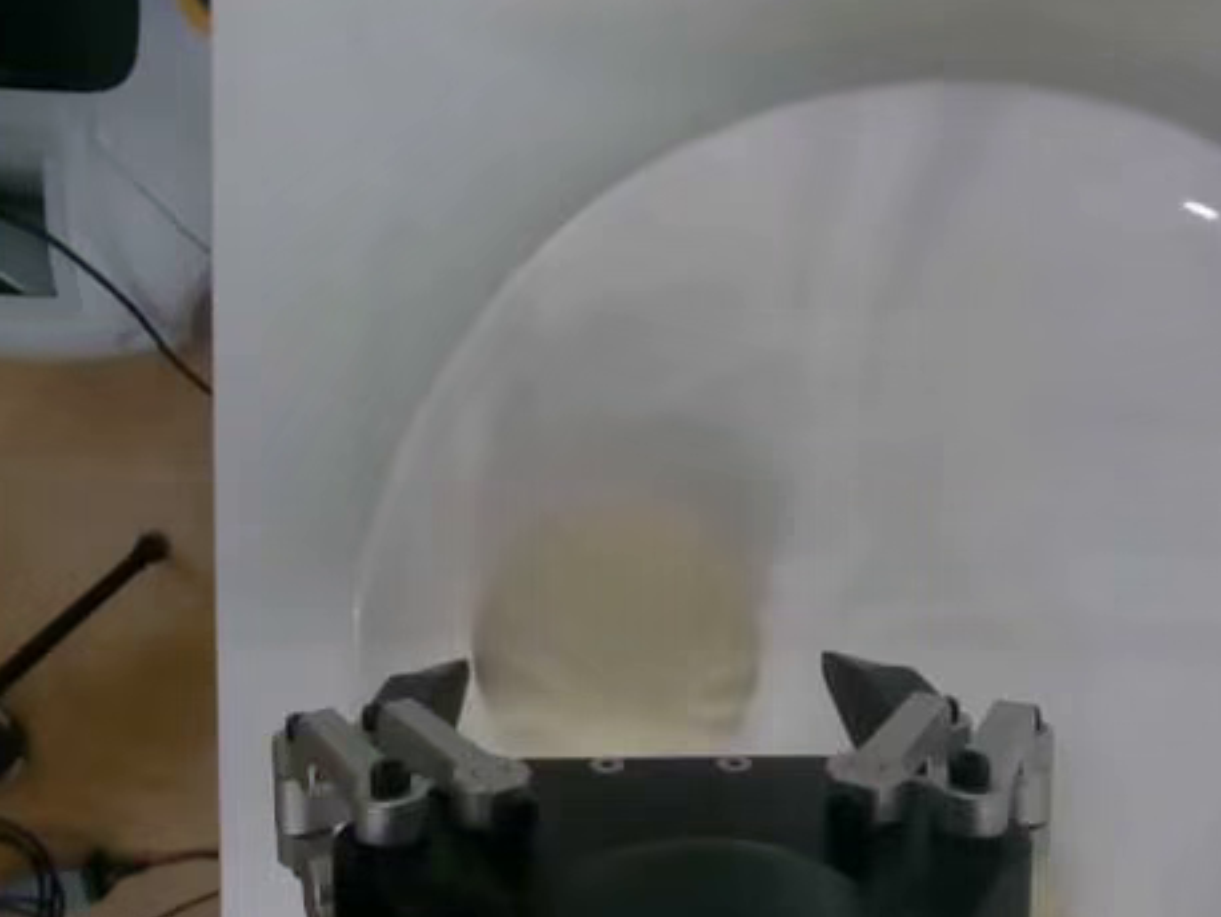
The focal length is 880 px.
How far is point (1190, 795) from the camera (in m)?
0.259
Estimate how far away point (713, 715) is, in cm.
25.3
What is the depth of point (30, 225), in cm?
73.3
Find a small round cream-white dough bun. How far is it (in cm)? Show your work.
Location: (617, 622)
Edge pixels: (473, 627), (758, 627)
Size in pixels = 758 - 473 = 285 px
Actual size: about 8.0 cm
Depth = focal length * actual size / size in pixels = 880 * 8.0 / 285 = 24.7 cm
